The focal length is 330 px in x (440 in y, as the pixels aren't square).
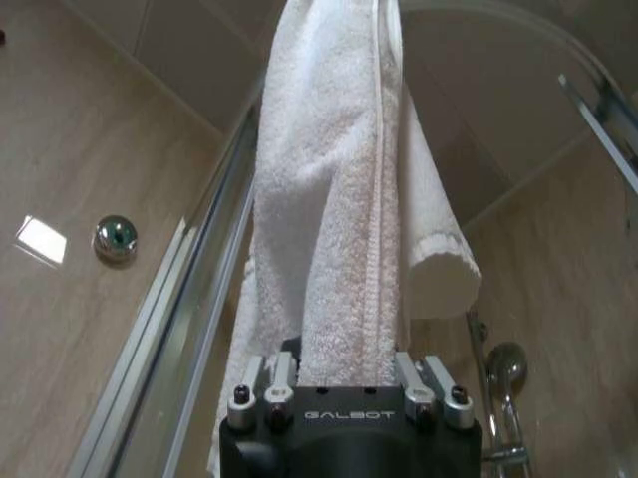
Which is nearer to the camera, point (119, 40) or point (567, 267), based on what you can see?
point (567, 267)

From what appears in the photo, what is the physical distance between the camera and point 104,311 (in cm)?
72.2

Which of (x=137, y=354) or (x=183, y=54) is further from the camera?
(x=183, y=54)

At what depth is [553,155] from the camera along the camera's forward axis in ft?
3.302

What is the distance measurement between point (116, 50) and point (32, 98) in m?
0.290

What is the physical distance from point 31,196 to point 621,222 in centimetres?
140.4

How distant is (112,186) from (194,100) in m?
0.374

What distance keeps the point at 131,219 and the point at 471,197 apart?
1054 millimetres

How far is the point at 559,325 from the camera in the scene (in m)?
0.837

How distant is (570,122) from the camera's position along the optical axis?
0.952m

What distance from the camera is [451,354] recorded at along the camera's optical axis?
3.451ft

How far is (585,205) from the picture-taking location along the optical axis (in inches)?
35.34

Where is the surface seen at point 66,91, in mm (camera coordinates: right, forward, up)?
(-687, 863, 306)

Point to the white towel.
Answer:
(339, 198)

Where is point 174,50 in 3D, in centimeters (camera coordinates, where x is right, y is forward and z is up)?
(-46.1, 100.7, 45.3)

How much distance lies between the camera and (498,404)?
0.865 metres

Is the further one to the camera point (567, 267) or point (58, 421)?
point (567, 267)

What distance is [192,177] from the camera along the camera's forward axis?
3.330 feet
